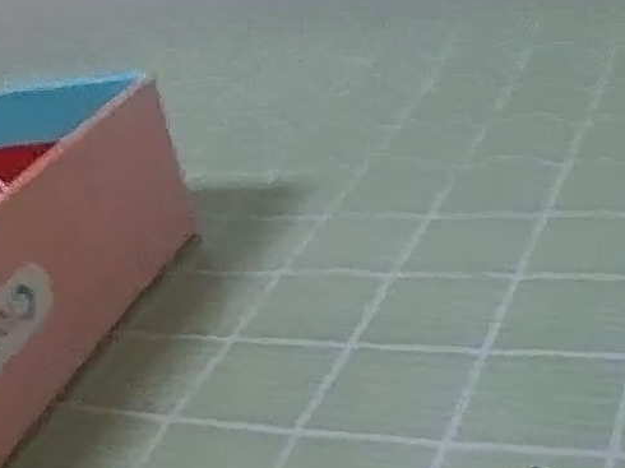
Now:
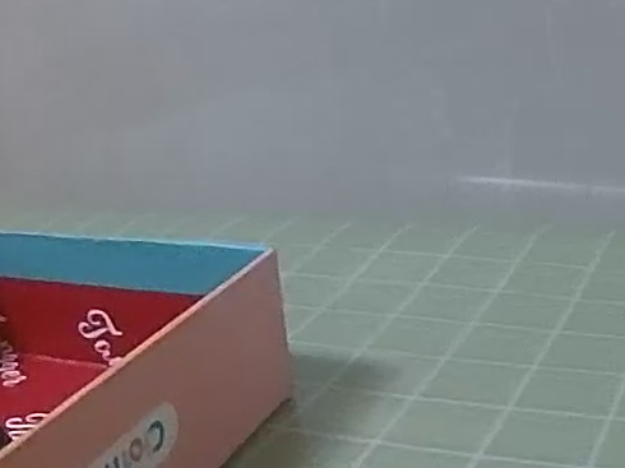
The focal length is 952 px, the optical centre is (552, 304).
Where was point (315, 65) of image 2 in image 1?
out of view
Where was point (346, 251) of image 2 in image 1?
[267, 70]
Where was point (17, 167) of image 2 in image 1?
out of view
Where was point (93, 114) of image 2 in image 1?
out of view
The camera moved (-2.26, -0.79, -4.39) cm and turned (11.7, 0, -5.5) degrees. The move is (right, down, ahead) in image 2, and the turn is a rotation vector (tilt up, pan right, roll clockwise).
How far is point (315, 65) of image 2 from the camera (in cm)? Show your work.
Same point in image 1: out of view, so can't triangulate
Depth by eye ≈ 58.1 cm
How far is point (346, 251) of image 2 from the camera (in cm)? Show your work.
Same point in image 1: (267, 70)
Lens distortion: too large to triangulate
Depth by eye ≈ 51.3 cm
